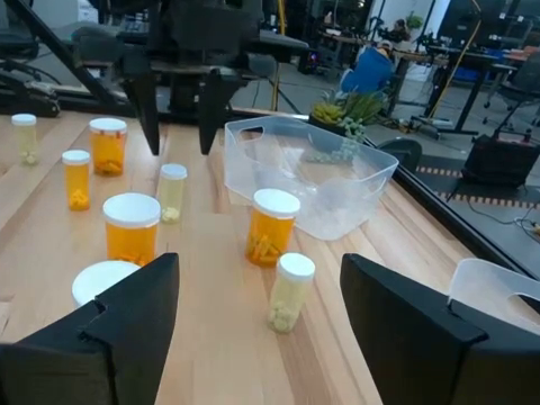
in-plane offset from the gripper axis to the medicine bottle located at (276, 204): Right: 3.1 cm, down: 6.5 cm.
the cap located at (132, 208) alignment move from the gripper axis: Left: 9.3 cm, down: 5.3 cm.
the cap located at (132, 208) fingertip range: 21.2 cm.
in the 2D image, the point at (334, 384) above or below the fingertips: Below.
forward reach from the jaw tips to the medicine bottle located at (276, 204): 22.7 cm.
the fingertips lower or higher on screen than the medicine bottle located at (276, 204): Lower.
